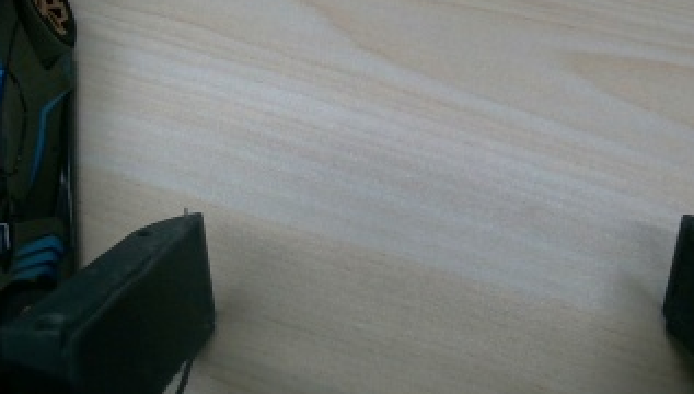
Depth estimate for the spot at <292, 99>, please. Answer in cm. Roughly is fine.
Estimated at 12 cm.

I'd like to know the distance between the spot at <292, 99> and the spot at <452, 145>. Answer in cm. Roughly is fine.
Close to 4 cm.

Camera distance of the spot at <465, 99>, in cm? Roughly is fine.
About 12 cm from the camera.

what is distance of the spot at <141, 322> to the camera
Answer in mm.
Around 66 mm.

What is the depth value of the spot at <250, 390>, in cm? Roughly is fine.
I'd estimate 10 cm.

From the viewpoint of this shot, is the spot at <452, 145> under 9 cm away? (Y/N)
N

